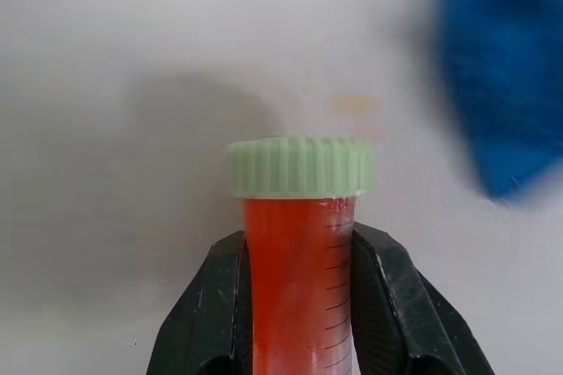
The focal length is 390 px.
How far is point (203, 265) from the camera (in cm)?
8.0
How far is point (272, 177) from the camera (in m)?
0.082
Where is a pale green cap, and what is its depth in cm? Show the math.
Location: (278, 166)
Edge pixels: (300, 138), (300, 197)
Apparent span = 197 − 138 = 59 px
Actual span ≈ 1.2 cm
Depth = focal length × actual span / apparent span = 390 × 1.2 / 59 = 7.9 cm
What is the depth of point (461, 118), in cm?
12.6
